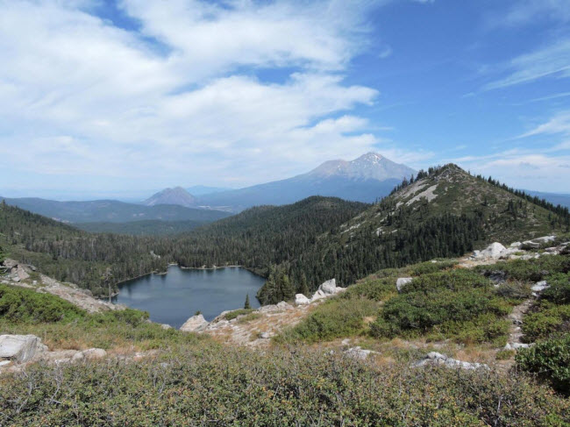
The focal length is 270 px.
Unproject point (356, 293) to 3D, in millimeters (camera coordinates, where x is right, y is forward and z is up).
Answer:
(5446, 20422, -6081)

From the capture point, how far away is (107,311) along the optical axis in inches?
898

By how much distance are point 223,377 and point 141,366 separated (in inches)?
113

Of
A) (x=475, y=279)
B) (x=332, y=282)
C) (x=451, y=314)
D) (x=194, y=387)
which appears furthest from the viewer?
(x=332, y=282)

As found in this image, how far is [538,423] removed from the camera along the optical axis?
15.9ft

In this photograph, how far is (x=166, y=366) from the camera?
24.3 feet

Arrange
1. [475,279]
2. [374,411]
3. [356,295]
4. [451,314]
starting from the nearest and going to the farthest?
[374,411]
[451,314]
[475,279]
[356,295]

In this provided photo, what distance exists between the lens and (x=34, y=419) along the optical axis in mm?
4992

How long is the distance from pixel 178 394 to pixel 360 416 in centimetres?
397

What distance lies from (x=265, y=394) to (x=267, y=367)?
1.42m

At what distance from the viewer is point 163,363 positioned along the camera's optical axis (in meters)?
8.21

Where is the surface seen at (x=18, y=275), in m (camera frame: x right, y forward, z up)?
(-42.76, 43.06, -10.00)

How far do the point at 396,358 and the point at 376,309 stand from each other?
6.70m

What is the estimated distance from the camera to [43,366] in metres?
7.13

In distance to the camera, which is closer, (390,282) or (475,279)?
(475,279)

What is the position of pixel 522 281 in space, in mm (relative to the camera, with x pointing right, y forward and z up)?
(13083, 14781, -3724)

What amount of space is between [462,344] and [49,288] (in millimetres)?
45490

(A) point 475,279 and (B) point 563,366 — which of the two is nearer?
(B) point 563,366

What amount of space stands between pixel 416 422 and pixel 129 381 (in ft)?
20.4

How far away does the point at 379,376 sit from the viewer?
625 centimetres

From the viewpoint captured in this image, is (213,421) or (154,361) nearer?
(213,421)

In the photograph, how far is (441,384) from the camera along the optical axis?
6.03 metres

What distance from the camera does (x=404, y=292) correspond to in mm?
17328
